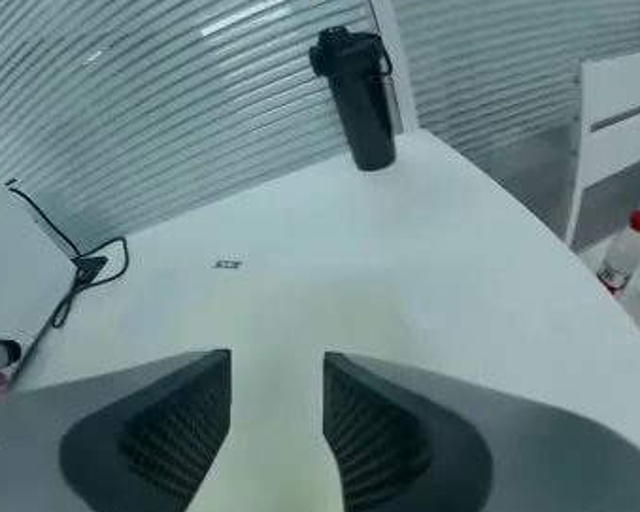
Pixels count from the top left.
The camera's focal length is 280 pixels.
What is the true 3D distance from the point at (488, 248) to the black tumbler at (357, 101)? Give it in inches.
9.7 inches
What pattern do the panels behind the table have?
Parallel ridges or stripes
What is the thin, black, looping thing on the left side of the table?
A cable
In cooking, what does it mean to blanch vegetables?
Boil briefly, then cool in ice water
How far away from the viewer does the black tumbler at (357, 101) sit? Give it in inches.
13.9 inches
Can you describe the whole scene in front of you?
Your two gripper fingers are over a mostly clear white table with a dark bottle standing near its far edge. A black cable lies on the left, and ribbed translucent panels are behind the table. On the right there is part of a white chair and a clear bottle with a red cap.
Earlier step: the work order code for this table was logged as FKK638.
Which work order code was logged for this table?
The work order code logged for this table was FKK638.
